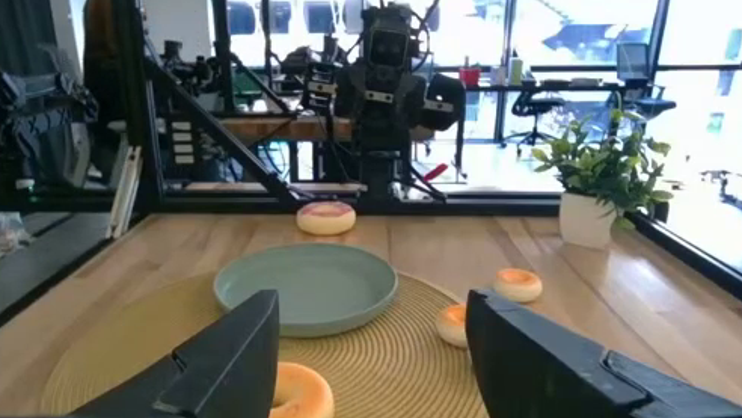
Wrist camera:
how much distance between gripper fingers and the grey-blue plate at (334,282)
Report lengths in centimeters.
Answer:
41.7
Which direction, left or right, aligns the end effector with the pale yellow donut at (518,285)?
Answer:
right
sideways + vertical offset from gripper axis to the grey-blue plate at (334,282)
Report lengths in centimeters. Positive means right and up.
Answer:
[-1.5, -17.8]
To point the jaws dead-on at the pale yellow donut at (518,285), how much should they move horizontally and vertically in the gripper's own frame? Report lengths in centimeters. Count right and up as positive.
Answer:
[16.8, -16.5]
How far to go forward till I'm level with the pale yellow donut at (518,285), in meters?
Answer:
0.343
